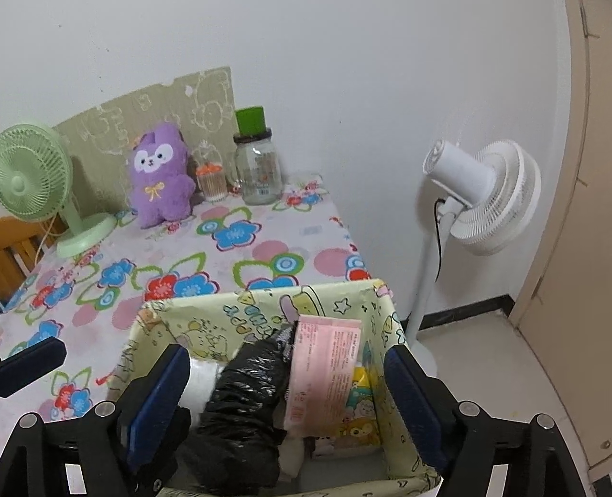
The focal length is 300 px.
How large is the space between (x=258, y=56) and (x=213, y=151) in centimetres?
24.3

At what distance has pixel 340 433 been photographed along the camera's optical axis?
0.181 metres

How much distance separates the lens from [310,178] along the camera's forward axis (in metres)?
0.652

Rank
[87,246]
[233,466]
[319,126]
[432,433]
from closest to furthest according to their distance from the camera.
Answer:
1. [432,433]
2. [233,466]
3. [87,246]
4. [319,126]

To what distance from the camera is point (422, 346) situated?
40.76 inches

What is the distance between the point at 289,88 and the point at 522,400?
1.294 m

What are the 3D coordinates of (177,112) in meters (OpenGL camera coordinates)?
(-0.277, 0.309, -0.560)

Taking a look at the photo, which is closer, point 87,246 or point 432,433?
point 432,433

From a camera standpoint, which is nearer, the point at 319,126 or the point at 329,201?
the point at 329,201

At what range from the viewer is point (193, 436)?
0.130 meters

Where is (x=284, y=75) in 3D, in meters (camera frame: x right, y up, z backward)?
(-0.041, 0.376, -0.559)

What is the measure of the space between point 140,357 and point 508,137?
3.239ft

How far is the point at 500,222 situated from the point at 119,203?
2.885ft

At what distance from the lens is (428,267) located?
2.514 feet

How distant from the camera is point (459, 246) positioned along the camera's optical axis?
0.938 metres

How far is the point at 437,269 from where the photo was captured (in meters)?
0.719

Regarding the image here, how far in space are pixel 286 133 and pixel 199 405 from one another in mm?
596

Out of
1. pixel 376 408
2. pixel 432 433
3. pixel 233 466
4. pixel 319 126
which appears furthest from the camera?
pixel 319 126

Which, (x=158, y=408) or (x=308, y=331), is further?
(x=308, y=331)

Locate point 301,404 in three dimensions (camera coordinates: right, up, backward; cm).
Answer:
(-0.2, -9.8, -16.7)

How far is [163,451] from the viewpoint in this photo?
0.245ft

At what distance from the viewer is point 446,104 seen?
632mm

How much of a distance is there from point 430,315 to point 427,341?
0.112 meters
